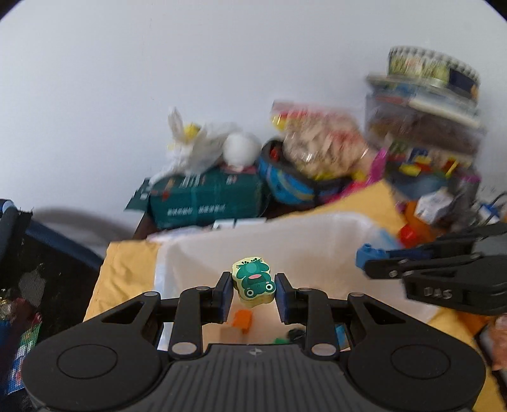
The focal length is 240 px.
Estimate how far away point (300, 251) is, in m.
0.30
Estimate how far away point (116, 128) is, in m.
0.54
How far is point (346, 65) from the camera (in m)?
0.50
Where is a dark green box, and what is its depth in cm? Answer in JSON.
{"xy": [176, 201], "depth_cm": 48.6}
